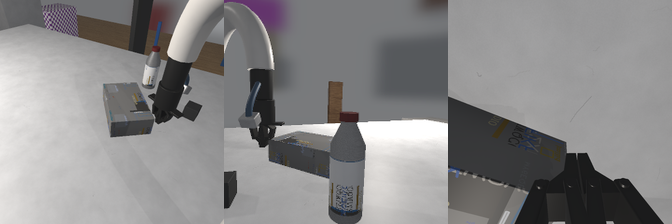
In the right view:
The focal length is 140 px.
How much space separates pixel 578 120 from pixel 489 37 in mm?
102

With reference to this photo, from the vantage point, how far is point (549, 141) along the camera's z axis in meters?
0.136

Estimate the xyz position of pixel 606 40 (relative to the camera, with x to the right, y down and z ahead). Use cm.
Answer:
(3.6, -5.5, 10.7)

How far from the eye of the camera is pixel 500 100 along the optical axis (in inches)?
5.09

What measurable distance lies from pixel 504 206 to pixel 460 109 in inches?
3.38

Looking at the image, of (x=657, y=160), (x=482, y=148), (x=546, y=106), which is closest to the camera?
(x=482, y=148)

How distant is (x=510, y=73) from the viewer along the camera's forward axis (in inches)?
4.68

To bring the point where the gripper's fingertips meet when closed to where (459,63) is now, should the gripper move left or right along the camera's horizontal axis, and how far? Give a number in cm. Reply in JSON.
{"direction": "left", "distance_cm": 9.4}

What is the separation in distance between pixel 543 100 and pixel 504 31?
6.1cm

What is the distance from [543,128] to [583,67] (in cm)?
7.0

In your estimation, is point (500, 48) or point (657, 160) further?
point (657, 160)

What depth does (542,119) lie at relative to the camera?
137mm

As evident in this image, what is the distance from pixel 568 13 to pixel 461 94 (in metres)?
0.113

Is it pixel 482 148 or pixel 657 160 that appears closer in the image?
pixel 482 148

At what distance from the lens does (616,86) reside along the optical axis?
0.122 m

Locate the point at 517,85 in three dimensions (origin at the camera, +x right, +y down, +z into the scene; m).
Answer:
(-0.037, -0.023, 0.123)

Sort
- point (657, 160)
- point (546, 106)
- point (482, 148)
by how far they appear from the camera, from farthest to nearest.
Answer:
point (657, 160)
point (546, 106)
point (482, 148)

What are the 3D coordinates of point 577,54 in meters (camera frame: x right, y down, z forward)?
(0.014, -0.046, 0.112)

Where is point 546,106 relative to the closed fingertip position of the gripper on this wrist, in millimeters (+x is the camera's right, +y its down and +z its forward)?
(-24, -43, 35)

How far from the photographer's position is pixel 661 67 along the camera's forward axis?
0.379ft

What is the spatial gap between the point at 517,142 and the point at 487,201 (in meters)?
0.043

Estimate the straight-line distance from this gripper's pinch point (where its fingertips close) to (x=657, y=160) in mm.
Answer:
119

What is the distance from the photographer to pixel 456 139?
94 millimetres

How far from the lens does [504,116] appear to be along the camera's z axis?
13.6cm

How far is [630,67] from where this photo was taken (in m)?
0.115

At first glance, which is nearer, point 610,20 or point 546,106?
point 610,20
